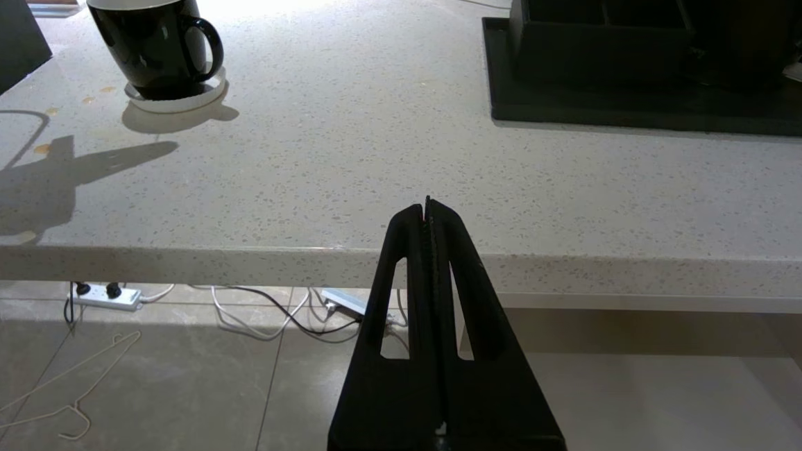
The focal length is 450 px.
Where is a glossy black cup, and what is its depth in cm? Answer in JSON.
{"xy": [153, 27], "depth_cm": 37.8}
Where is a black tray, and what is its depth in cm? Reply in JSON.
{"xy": [680, 105], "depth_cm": 39.2}
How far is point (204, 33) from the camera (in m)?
0.40
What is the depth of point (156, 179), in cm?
34.7
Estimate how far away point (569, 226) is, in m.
0.29
